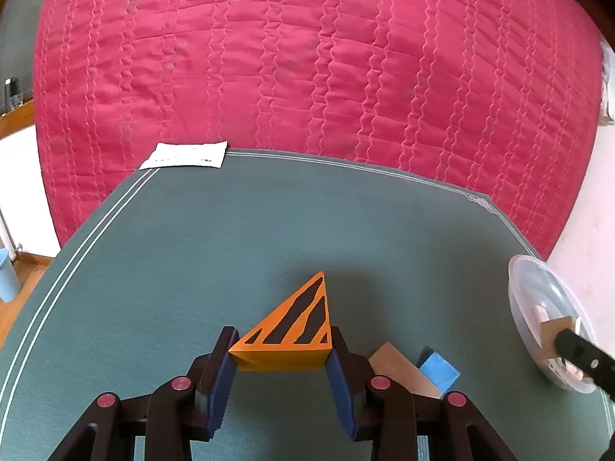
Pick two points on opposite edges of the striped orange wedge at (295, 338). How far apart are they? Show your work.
Actual size ≈ 3.2 cm
Edges: (272, 311), (321, 368)
Apparent size = √((321 − 272)² + (368 − 311)²) = 75 px
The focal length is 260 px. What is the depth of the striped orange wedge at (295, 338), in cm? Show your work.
Distance = focal length × actual size / apparent size = 260 × 3.2 / 75 = 11.1 cm
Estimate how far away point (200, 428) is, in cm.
6.2
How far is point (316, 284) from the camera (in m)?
0.119
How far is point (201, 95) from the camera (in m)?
0.410
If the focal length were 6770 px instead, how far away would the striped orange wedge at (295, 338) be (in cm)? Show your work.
Distance = focal length × actual size / apparent size = 6770 × 3.2 / 75 = 288.9 cm
